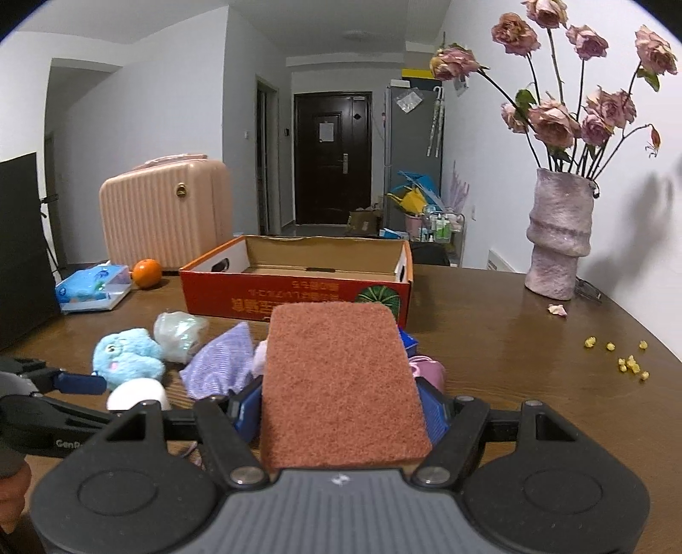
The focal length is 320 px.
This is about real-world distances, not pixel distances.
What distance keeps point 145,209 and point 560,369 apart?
30.13 inches

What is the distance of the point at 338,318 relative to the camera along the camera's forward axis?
0.157 m

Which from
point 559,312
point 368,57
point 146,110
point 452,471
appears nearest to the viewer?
point 452,471

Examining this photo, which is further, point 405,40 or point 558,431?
point 405,40

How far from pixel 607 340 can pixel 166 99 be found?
345.8cm

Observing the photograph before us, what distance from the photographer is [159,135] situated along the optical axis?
7.776 ft

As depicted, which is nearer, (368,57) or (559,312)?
(559,312)

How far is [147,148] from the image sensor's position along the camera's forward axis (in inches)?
95.70

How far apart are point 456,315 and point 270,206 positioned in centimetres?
381.5

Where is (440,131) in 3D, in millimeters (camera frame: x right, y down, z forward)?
(929, -1653, 2553)

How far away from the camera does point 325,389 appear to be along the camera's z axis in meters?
0.123

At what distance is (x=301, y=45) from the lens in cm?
309.5

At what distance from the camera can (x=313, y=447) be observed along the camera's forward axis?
0.103 m

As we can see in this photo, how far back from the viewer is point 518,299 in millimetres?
508

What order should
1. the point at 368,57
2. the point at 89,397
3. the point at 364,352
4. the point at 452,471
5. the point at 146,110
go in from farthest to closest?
the point at 368,57, the point at 146,110, the point at 89,397, the point at 364,352, the point at 452,471

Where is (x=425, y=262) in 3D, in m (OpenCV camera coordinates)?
(0.339, -0.186, 1.260)

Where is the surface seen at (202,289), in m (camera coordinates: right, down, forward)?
(-0.197, -0.026, 0.418)

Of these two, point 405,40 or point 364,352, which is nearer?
point 364,352

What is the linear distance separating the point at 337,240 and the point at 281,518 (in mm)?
565

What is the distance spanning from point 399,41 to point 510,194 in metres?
3.341

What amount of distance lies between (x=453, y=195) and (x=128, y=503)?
8.365 feet

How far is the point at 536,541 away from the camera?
0.108ft

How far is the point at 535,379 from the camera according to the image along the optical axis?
0.999ft
